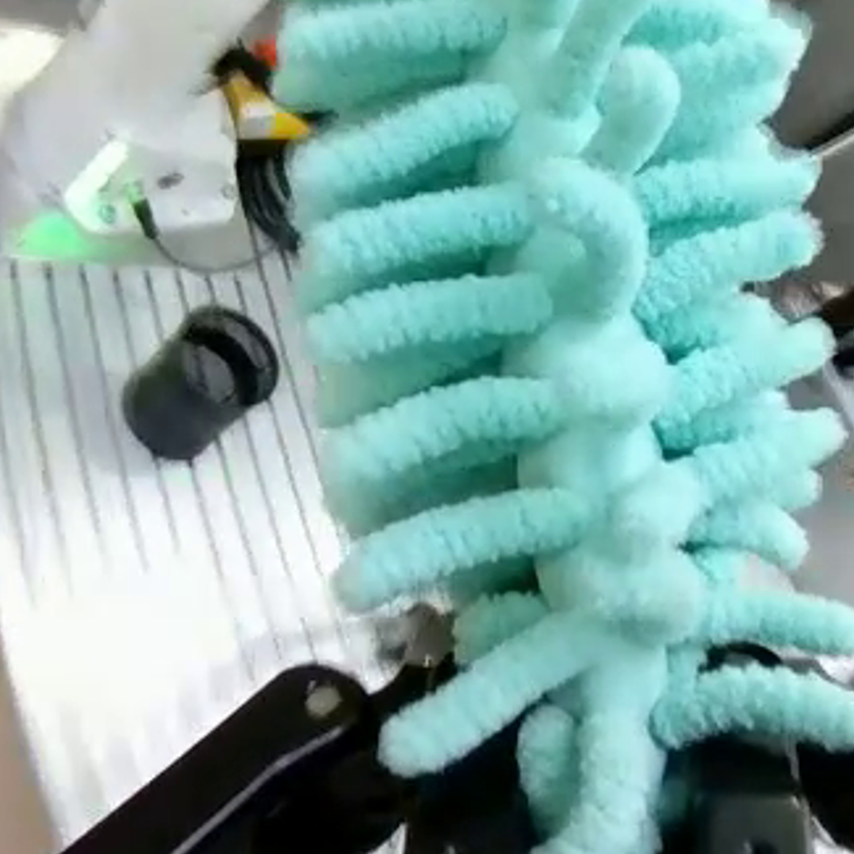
- grip width for the black cylinder near <214, 371>: 6.1 cm
- depth to the black cylinder near <214, 371>: 53.5 cm
